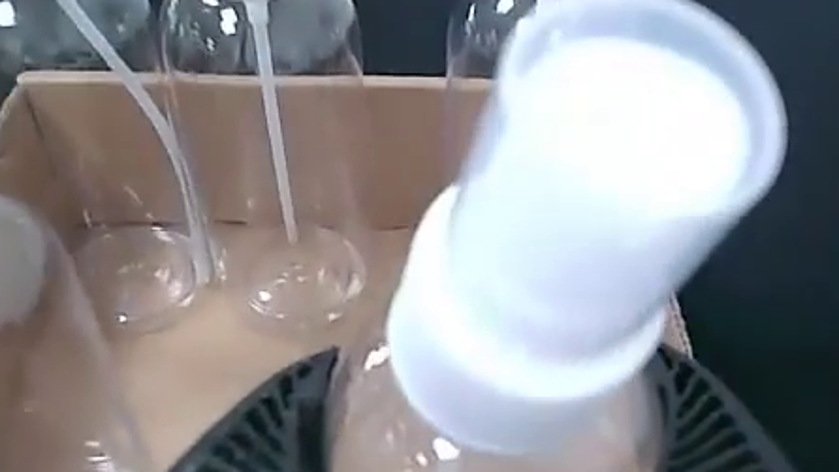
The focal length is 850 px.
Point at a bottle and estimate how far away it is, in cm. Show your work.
Location: (258, 10)
Endpoints: (166, 64), (360, 61)
Size in pixels = sqrt((360 - 166)**2 + (64 - 61)**2) = 194 px
Real size ~ 4.0 cm
Depth = focal length * real size / size in pixels = 850 * 4.0 / 194 = 17.5 cm
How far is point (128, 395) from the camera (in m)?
0.209
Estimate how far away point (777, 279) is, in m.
0.246
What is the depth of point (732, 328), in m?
0.233
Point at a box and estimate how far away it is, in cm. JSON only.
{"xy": [187, 373], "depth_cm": 21.4}
